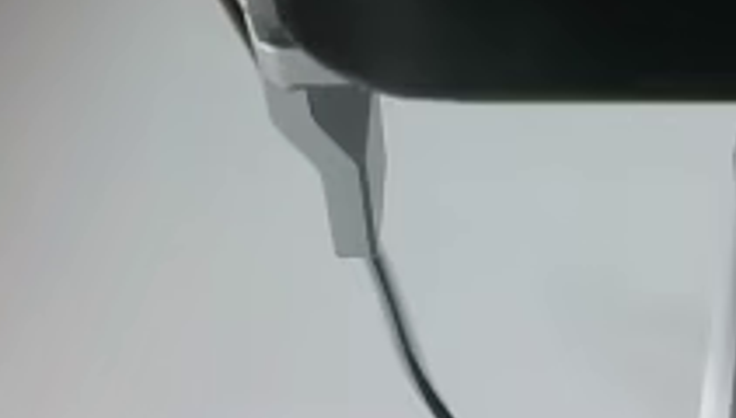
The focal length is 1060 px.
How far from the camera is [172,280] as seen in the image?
409 mm

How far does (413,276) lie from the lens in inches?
14.93

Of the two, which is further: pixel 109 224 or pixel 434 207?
pixel 109 224

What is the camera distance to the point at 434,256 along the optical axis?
0.382 m

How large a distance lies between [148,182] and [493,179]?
0.143 metres

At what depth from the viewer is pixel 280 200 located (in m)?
0.418

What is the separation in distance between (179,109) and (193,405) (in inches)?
5.60

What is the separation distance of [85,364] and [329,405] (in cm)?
9.7

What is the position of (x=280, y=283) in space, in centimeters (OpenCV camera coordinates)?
(-3.2, 2.7, 39.5)

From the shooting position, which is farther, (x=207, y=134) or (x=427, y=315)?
(x=207, y=134)

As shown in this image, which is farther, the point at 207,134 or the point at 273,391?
the point at 207,134

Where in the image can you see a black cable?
[434, 402]

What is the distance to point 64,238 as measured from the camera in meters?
0.436

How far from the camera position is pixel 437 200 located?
39.6 centimetres

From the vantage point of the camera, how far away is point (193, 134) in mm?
452

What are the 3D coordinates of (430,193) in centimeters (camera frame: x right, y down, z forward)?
(2.4, -0.6, 39.8)

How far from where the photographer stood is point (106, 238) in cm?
43.0

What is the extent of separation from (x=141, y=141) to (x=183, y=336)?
4.01 inches
